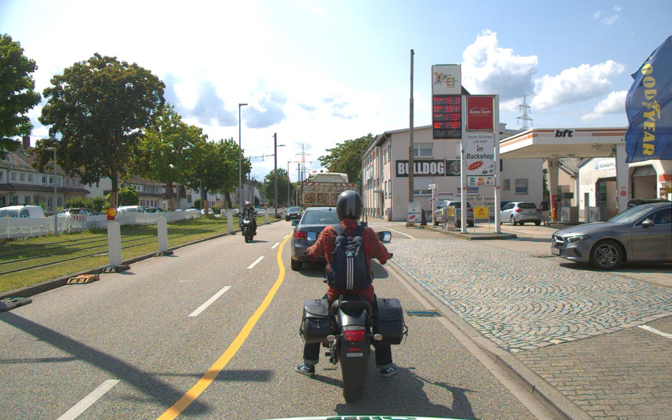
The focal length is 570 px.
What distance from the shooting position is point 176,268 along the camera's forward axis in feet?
46.7

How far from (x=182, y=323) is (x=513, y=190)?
56.4 meters

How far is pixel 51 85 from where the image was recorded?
39964 millimetres

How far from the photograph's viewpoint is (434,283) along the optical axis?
1097 centimetres

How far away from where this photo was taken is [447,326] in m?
7.33

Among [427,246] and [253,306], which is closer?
[253,306]

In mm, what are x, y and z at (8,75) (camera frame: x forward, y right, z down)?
(23876, -14074, -5289)

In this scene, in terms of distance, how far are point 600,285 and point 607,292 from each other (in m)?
0.58

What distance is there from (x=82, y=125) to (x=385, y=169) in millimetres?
27589

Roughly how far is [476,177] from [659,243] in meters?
13.7

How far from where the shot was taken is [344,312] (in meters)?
4.67

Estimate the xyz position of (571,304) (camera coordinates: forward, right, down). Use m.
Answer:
(8.29, 3.37, 1.36)

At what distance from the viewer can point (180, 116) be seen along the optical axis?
61.4m

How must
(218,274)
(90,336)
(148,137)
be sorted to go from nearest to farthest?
1. (90,336)
2. (218,274)
3. (148,137)

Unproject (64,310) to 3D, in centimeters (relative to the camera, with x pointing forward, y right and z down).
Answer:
(879, -431, 154)

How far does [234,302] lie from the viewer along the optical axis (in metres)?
9.08

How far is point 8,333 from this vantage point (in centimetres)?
727

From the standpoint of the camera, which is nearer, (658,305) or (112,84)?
(658,305)

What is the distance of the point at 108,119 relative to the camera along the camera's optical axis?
37832 millimetres

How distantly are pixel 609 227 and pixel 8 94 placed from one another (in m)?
23.3

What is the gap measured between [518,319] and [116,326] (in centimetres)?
531

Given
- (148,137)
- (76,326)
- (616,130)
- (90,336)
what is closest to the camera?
(90,336)

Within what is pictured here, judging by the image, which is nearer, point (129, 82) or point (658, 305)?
point (658, 305)
